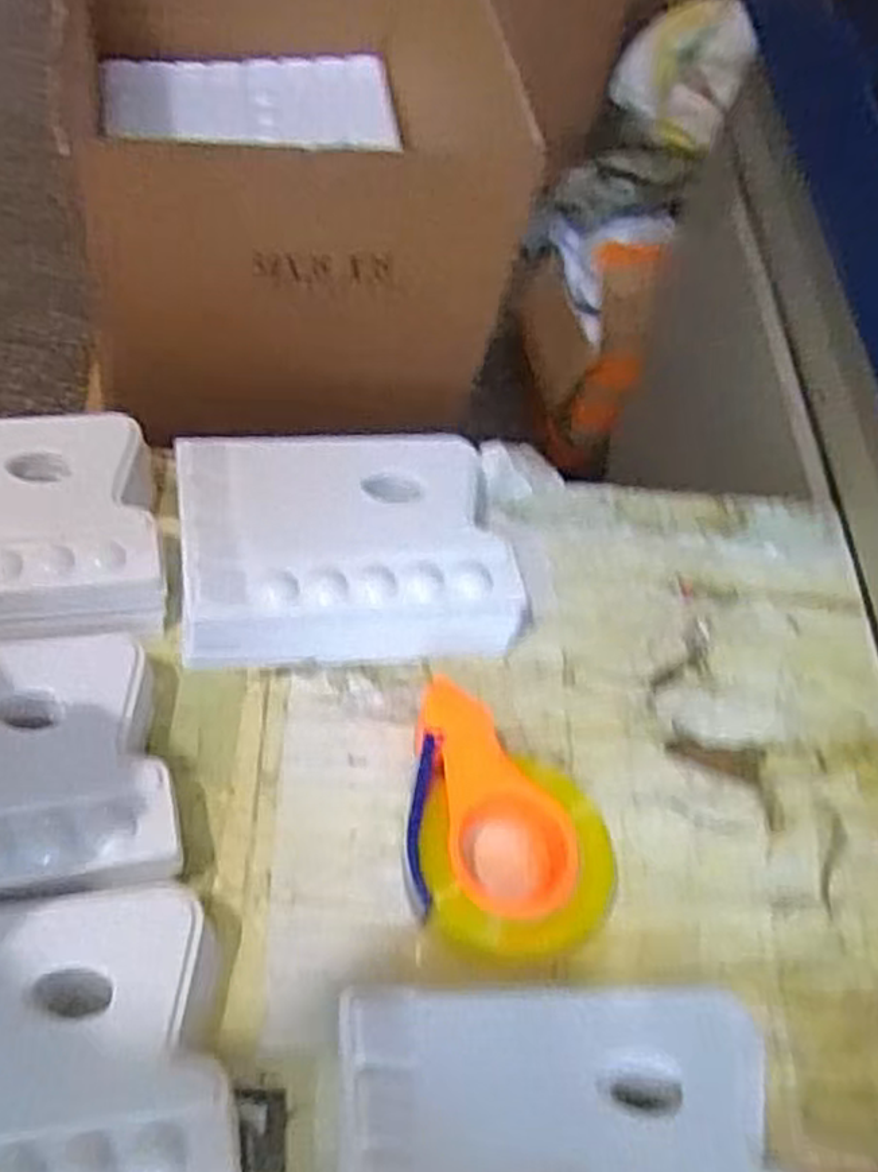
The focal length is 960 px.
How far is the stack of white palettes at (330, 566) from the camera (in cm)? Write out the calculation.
Edge pixels: (180, 564), (517, 558)
Real size ~ 25.5 cm
Size in pixels = sqrt((517 - 180)**2 + (564 - 558)**2) = 337 px
Depth = focal length * real size / size in pixels = 960 * 25.5 / 337 = 72.6 cm
